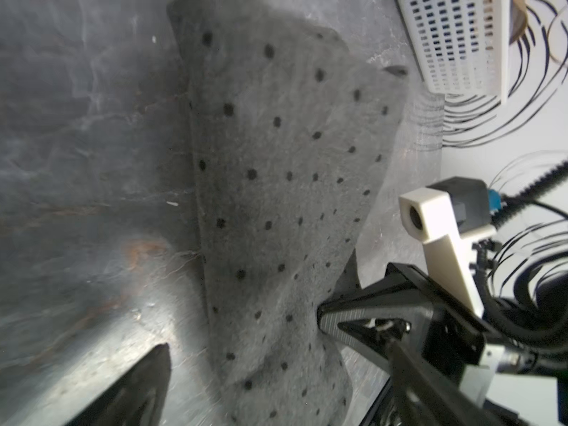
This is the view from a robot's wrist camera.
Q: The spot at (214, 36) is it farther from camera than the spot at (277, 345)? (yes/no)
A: no
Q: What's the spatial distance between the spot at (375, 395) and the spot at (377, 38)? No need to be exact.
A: roughly 445 mm
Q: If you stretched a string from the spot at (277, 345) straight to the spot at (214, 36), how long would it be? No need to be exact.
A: roughly 153 mm
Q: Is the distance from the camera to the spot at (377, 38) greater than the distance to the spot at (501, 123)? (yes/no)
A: no
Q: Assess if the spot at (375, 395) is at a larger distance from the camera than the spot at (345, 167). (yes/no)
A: yes
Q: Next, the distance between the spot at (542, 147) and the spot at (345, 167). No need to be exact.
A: roughly 563 mm
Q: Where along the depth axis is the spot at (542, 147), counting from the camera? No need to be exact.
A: roughly 458 mm
